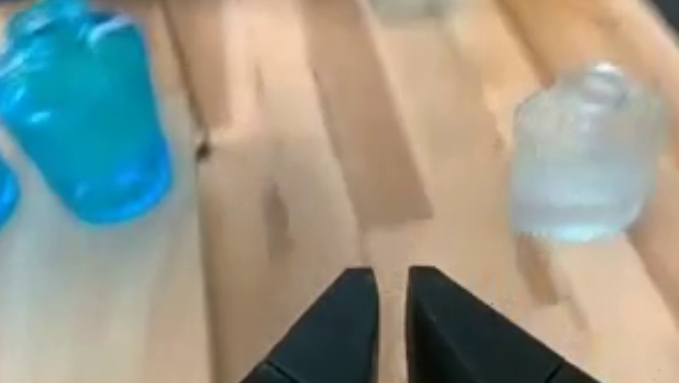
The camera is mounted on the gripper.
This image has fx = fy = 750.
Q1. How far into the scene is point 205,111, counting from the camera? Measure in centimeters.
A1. About 47.0 centimeters from the camera.

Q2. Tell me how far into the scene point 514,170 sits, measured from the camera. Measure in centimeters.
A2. Its depth is about 36.5 centimeters.

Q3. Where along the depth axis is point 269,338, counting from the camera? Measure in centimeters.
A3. Looks like 35.4 centimeters.

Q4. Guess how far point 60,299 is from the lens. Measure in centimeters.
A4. 32.5 centimeters from the camera.

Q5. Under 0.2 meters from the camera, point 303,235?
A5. no

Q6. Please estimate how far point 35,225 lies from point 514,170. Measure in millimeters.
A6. ~234 millimeters

